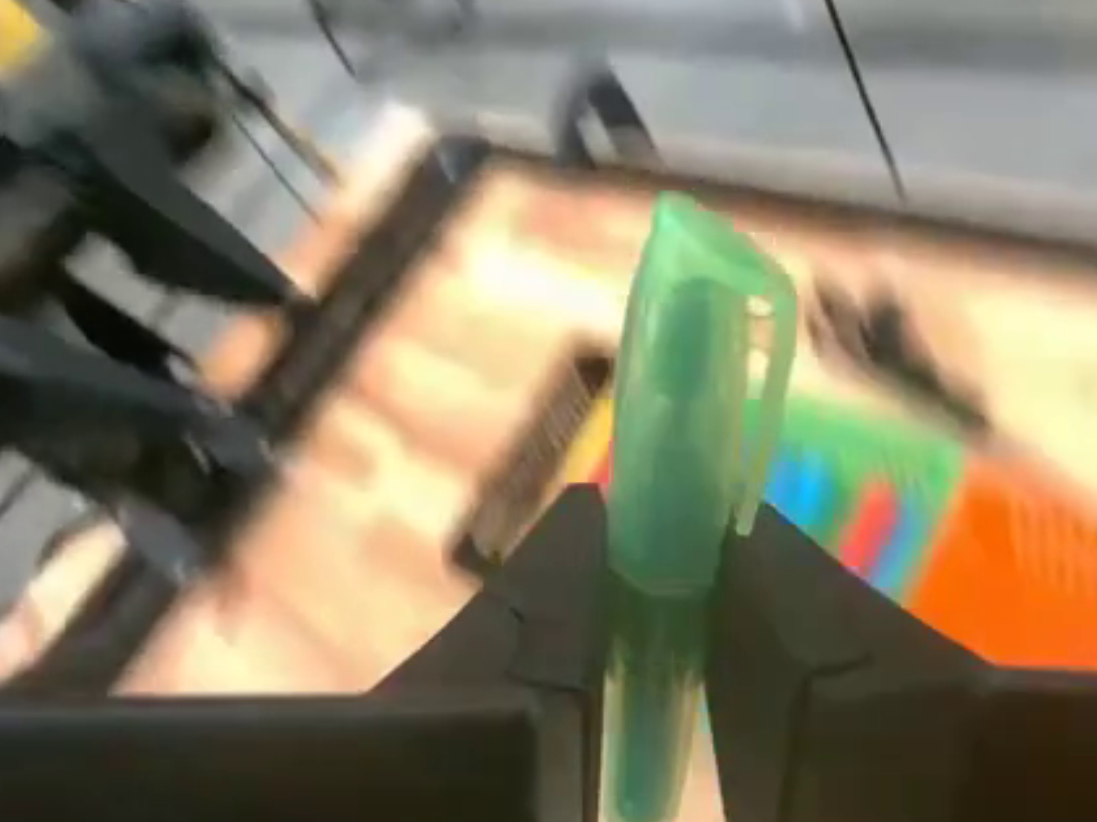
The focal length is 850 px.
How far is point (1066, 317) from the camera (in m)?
0.434
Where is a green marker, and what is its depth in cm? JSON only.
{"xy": [685, 424], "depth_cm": 8.4}
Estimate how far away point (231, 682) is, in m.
0.574
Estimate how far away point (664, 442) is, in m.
0.085
